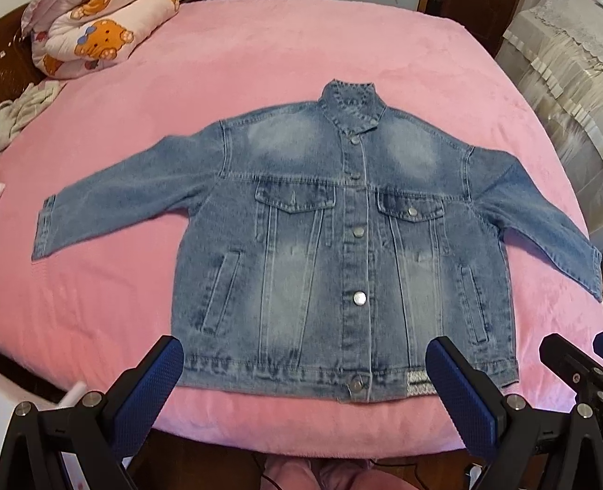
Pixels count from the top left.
Query: From the camera, how far is the pink bed at (302, 62)?
(A) 148.2 centimeters (B) 69.7 centimeters
Result: (B)
Query: Between pixel (544, 317) and the pink bed at (302, 62), what's the distance?
(A) 153.7 centimeters (B) 25.7 centimeters (C) 84.7 centimeters (D) 46.7 centimeters
Result: (C)
Query: What is the true 3D distance from pixel (234, 332) to the blue denim jacket at (349, 249)?
(A) 41.6 centimeters (B) 20.7 centimeters (C) 10.3 centimeters (D) 5.1 centimeters
Result: (B)
Query: What is the Euclidean distance between pixel (286, 449) and pixel (256, 128)?
(A) 27.3 centimeters (B) 119.0 centimeters (C) 57.0 centimeters
Result: (C)
Query: Which sits further from the lens, the blue denim jacket at (349, 249) or pixel (226, 79)?
(A) the blue denim jacket at (349, 249) (B) pixel (226, 79)
Result: (B)
Query: How far does the camera sit from pixel (544, 317)?
(A) 58.2 centimeters (B) 37.8 centimeters (C) 24.5 centimeters
Result: (B)
Query: Say the depth of pixel (410, 162).
(A) 51.1 centimeters (B) 34.8 centimeters (C) 23.7 centimeters
Result: (A)
